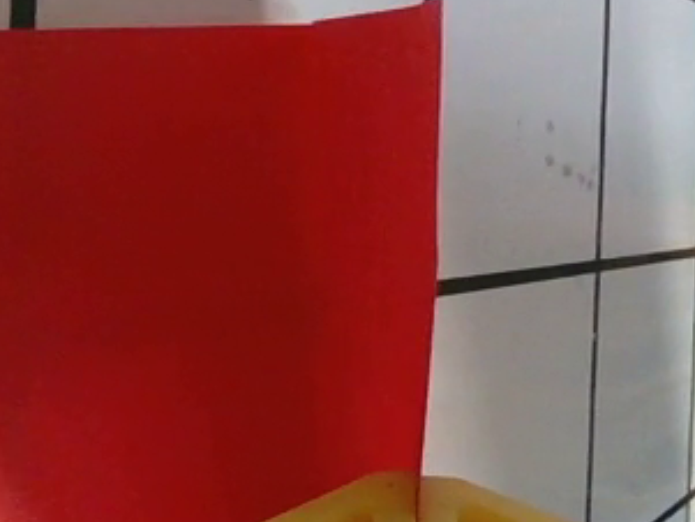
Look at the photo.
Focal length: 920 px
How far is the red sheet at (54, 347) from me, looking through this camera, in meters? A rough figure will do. 0.13 m
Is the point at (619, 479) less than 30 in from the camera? Yes
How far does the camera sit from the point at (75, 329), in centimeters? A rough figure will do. 14 cm
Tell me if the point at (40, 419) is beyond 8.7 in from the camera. No
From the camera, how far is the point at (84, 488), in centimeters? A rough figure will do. 14 cm
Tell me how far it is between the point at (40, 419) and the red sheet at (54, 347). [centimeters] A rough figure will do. 1 cm
